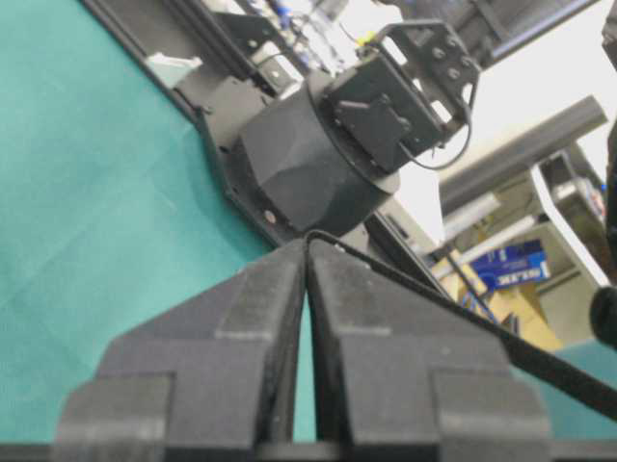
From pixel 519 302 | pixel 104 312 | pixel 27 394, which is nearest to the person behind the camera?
pixel 27 394

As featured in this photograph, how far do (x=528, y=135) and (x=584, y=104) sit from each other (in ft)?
0.909

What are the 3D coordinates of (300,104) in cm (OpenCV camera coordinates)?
(-0.5, -11.0, 50.2)

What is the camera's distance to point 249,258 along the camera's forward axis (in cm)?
48.0

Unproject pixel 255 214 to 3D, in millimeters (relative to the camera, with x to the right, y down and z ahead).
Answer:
(-39, -21, 486)

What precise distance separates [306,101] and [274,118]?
3.5 cm

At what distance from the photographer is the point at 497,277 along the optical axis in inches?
124.35

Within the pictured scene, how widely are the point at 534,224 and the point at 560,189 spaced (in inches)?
7.79

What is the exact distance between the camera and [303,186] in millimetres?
504

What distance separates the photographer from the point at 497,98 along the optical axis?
9.703ft

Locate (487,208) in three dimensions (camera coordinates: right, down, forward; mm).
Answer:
(940, -170, 3247)

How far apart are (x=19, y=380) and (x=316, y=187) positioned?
28.3 centimetres

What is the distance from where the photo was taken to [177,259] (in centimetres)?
41.1

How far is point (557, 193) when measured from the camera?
2.684 m

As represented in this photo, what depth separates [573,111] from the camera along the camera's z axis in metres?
2.903

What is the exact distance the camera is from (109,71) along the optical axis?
1.519 ft

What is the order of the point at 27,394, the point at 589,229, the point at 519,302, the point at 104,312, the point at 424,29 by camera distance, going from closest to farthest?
the point at 27,394, the point at 104,312, the point at 424,29, the point at 589,229, the point at 519,302

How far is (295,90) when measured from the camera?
51.7cm

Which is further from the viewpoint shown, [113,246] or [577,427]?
[577,427]

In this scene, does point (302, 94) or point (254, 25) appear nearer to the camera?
point (302, 94)

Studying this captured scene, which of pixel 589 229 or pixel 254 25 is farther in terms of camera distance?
pixel 589 229

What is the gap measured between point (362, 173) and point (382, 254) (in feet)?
0.795

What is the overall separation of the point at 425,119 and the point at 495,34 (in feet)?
0.334
